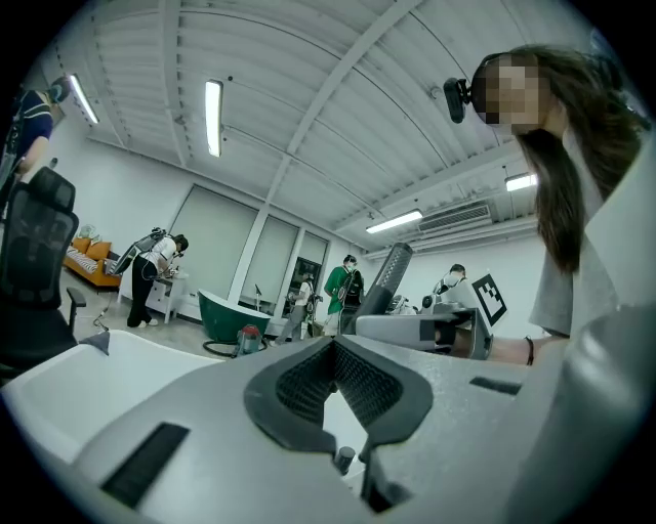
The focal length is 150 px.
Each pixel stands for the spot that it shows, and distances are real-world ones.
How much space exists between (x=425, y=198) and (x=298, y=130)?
2.116 m

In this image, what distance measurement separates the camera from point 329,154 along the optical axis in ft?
6.310

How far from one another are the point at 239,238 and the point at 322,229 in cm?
197.2

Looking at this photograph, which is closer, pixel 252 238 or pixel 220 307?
pixel 220 307

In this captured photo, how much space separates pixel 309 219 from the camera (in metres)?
3.511

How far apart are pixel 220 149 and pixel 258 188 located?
4.135 feet

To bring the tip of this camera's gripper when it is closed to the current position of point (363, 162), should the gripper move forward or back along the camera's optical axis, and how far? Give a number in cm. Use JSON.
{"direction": "forward", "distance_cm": 182.4}

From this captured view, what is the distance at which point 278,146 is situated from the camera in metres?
1.892

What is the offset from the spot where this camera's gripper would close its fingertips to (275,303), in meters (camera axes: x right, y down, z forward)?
(-1.205, 0.908, 3.098)

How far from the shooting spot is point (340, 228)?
3.543m

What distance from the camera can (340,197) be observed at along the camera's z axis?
9.092 feet

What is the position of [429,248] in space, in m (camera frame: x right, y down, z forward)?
(2.234, -0.256, 3.114)

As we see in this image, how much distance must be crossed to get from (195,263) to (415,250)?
459.9 cm

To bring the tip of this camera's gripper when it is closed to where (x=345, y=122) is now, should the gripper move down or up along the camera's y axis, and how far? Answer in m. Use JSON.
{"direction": "up", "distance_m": 1.634}

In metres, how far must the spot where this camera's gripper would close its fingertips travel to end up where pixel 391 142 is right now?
2.177

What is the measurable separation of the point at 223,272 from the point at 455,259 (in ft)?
15.115

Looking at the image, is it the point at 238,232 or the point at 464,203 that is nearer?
the point at 464,203

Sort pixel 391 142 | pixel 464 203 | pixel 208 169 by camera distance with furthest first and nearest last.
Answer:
pixel 208 169 → pixel 464 203 → pixel 391 142

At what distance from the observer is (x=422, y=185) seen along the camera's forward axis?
1880mm

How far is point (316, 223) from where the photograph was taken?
359.2 centimetres

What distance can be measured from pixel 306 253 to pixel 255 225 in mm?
1329

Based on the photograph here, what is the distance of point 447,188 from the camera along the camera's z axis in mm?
1863

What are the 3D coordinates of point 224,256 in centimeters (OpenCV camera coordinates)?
(-208.8, -6.4, 273.9)

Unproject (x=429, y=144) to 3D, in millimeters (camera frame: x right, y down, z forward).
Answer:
(1178, -1359, 1388)

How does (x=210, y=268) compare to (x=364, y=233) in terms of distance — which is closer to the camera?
(x=210, y=268)

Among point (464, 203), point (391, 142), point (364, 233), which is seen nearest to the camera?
point (391, 142)

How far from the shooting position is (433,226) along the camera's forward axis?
2.550m
